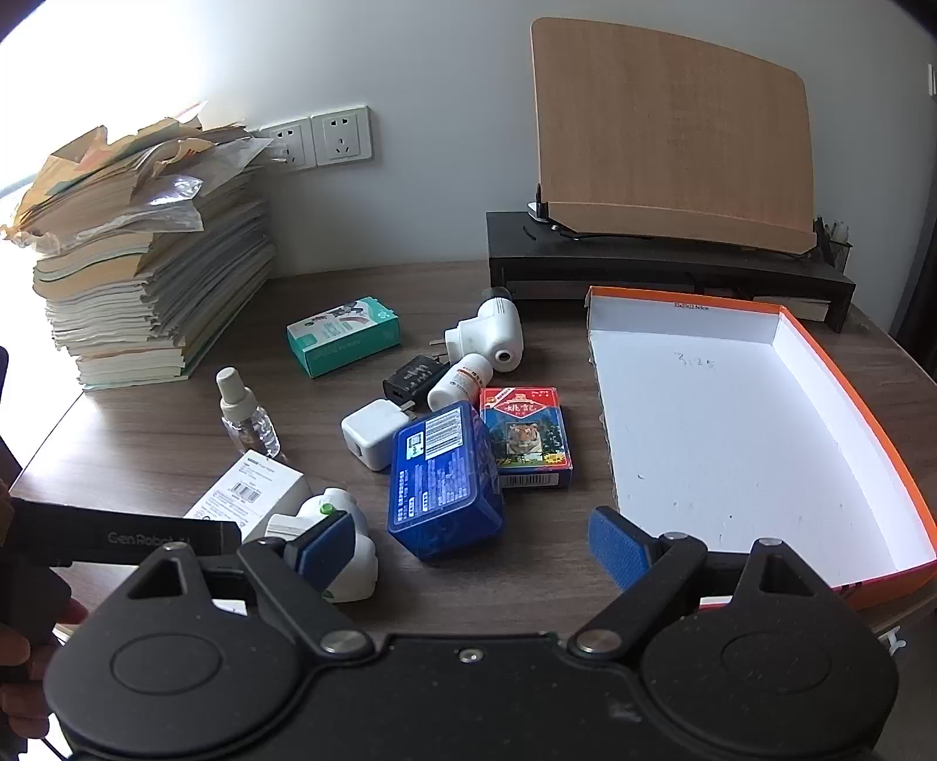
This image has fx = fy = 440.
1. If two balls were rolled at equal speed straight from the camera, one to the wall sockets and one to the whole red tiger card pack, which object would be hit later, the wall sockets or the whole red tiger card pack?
The wall sockets.
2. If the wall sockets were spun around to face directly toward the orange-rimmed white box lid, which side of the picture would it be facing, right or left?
Right.
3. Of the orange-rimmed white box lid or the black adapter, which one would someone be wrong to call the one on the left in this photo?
The orange-rimmed white box lid.
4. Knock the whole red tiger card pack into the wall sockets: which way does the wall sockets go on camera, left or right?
Left.
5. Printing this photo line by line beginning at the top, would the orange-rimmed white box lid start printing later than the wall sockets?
Yes.
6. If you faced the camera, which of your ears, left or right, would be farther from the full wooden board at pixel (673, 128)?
Right.
